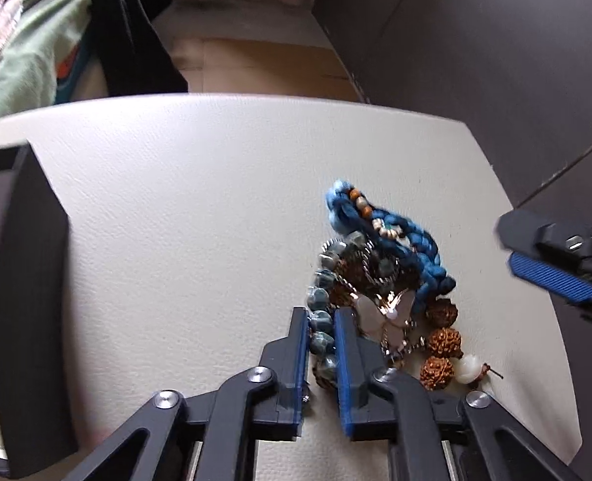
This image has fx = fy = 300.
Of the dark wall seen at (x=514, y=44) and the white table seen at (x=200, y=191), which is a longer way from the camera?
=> the dark wall
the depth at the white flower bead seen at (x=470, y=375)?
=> 13.4 centimeters
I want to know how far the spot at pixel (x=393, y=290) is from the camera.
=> 13.8 centimeters
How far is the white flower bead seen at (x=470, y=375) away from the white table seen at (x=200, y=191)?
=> 17.9 centimeters
